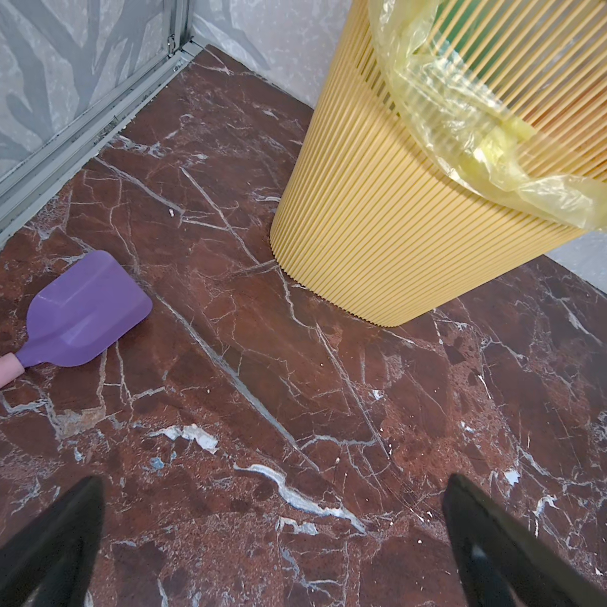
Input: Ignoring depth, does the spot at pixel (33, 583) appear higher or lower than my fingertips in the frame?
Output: lower
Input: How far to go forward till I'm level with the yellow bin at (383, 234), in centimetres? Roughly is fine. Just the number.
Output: 19
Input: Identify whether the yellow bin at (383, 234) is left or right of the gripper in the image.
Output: right
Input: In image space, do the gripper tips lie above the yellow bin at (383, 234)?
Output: no
